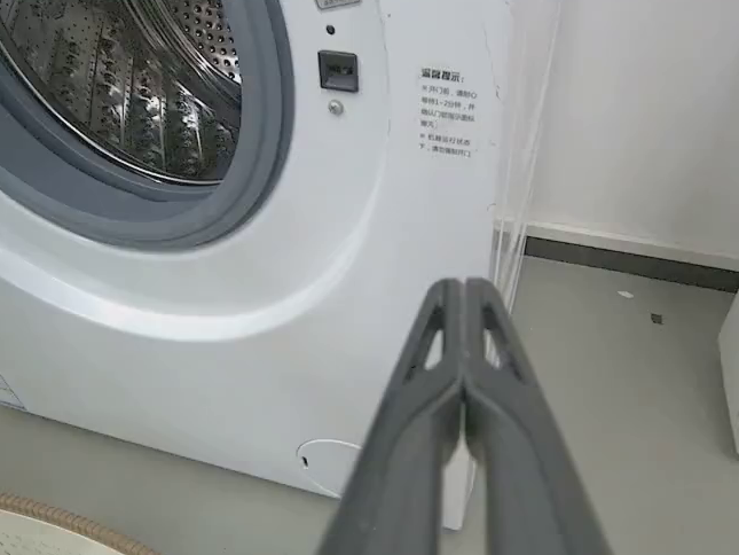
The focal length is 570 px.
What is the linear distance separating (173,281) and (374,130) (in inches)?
9.82

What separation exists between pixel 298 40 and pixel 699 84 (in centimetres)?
61.0

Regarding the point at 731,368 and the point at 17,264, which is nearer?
the point at 17,264

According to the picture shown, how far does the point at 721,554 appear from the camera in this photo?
1.829ft

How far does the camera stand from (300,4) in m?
0.311

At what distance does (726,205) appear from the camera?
2.510 ft

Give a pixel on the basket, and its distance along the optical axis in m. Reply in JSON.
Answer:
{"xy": [67, 528], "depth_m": 0.488}

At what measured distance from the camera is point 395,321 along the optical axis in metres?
0.408

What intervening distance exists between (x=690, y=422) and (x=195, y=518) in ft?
1.985

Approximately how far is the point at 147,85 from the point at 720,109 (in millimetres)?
718

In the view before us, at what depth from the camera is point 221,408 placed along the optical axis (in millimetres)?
570

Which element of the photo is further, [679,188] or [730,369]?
[679,188]

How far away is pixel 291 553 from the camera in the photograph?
1.988ft

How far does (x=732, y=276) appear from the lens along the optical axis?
2.701 feet

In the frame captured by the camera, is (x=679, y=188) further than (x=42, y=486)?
Yes

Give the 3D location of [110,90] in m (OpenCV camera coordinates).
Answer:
(-0.283, -0.207, 0.659)

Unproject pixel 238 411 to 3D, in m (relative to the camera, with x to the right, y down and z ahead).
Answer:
(-0.122, 0.127, 0.563)

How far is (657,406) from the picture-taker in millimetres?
705
